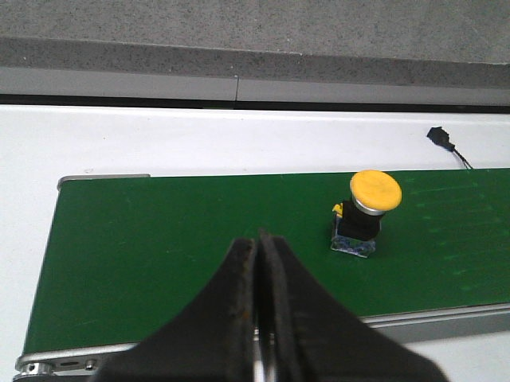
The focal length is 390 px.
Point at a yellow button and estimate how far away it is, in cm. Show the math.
Location: (376, 190)
Edges: (351, 190), (400, 190)
Size in pixels = 400 - 351 = 49 px
Actual size ~ 3.7 cm
Depth = focal length * actual size / size in pixels = 390 * 3.7 / 49 = 29.4 cm
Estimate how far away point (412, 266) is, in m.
0.34
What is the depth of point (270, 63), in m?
0.50
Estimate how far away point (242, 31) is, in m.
0.51
